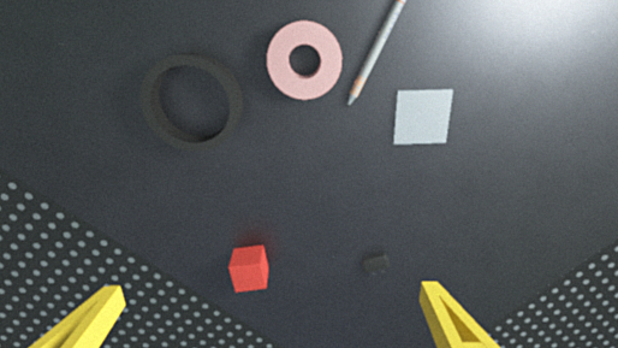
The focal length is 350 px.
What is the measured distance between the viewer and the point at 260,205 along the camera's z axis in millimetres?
417

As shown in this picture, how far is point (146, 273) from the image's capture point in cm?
129.8

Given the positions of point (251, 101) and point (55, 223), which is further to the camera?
point (55, 223)

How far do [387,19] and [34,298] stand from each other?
1602mm

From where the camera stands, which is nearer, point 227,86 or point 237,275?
point 227,86

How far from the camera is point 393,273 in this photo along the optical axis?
46.3cm

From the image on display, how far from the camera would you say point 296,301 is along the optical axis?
47.7 centimetres

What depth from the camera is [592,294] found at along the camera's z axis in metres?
1.394

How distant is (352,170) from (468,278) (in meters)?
0.229

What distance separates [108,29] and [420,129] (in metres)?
0.326

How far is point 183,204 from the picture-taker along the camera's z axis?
16.29 inches

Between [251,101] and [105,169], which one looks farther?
[105,169]

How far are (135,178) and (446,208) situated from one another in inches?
14.38

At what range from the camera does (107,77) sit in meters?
0.355

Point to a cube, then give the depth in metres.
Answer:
[249,269], 0.409 metres

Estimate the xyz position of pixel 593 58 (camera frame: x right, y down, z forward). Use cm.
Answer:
(29.3, -11.9, 35.8)

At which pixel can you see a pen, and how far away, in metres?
(380, 41), 0.338 metres

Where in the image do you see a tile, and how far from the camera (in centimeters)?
(422, 116), 37.6 centimeters

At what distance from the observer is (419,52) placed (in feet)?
1.153

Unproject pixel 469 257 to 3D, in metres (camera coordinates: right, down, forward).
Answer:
(0.209, 0.108, 0.455)
